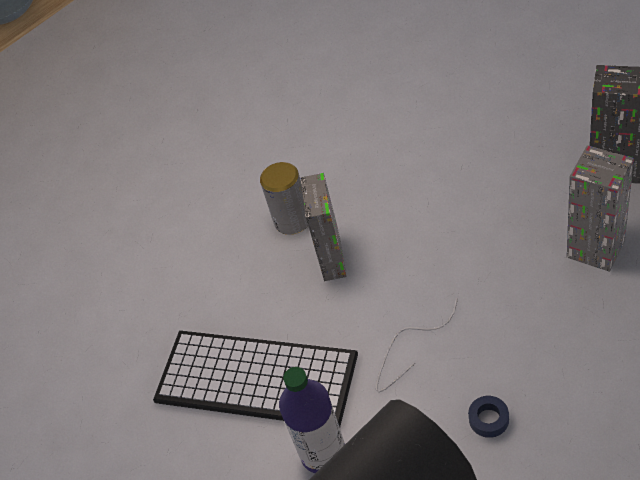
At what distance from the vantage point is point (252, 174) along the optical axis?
5.903 feet

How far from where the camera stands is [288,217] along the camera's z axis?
5.418 feet

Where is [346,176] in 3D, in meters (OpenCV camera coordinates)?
(0.048, -0.115, 1.755)

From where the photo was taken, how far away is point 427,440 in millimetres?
813

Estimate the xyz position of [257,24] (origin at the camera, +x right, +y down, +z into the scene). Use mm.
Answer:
(-133, -459, 2074)

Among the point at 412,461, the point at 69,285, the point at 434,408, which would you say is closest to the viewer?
the point at 412,461

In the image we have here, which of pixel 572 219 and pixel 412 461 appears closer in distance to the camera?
pixel 412 461

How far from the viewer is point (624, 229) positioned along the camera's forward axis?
1.52 m

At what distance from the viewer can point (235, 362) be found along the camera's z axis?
1.53 m

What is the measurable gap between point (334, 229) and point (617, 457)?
1.741 feet

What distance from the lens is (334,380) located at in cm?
147.5

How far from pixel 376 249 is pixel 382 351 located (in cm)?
20.2

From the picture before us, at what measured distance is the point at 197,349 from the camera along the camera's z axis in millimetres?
1557

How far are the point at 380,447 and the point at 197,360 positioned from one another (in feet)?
2.52

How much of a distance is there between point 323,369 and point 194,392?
20.4cm

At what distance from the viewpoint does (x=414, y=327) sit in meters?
1.53

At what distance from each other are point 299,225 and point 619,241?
20.75 inches

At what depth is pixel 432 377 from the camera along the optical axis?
1.47 m

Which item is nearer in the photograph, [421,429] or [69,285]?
[421,429]

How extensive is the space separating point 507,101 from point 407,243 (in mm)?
370

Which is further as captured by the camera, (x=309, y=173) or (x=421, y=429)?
(x=309, y=173)

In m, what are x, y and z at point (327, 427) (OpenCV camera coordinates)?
(0.010, 0.254, 1.316)

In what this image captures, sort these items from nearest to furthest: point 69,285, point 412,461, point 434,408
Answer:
point 412,461, point 434,408, point 69,285
